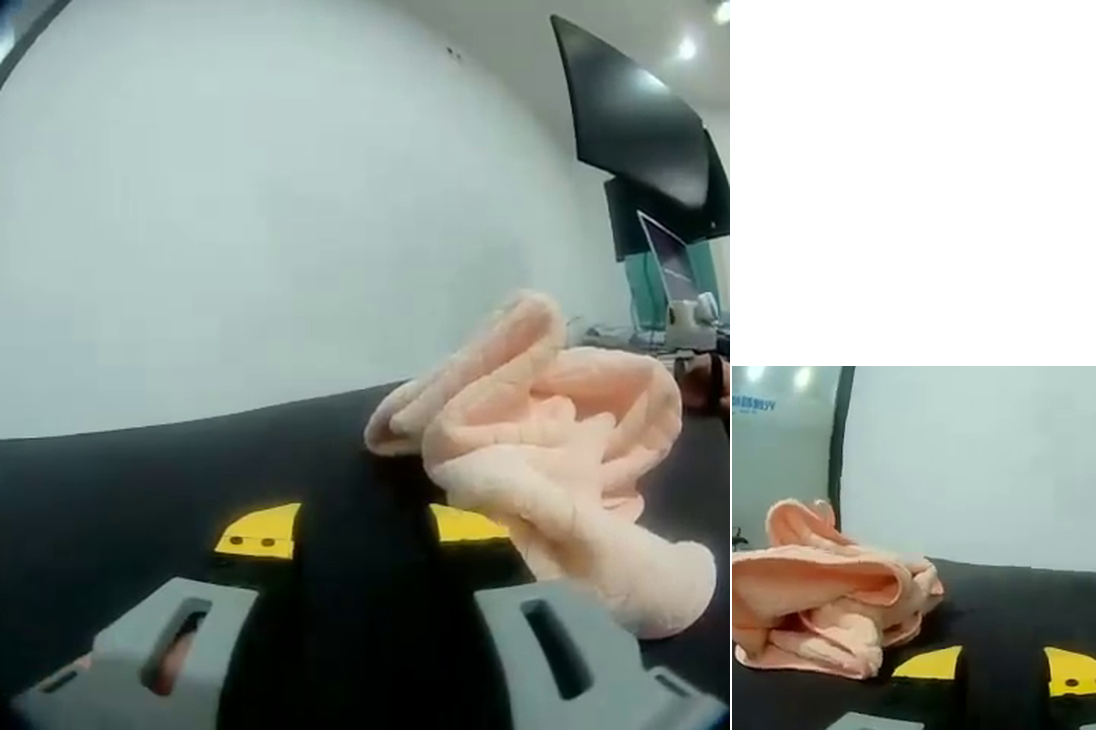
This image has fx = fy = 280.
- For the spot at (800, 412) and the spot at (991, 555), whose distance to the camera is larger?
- the spot at (800, 412)
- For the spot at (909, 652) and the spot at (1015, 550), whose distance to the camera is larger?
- the spot at (1015, 550)
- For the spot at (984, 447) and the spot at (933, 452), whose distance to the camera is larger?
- the spot at (933, 452)
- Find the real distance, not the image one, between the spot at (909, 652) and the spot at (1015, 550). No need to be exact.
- 47 cm
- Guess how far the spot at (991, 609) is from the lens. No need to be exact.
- 34 cm
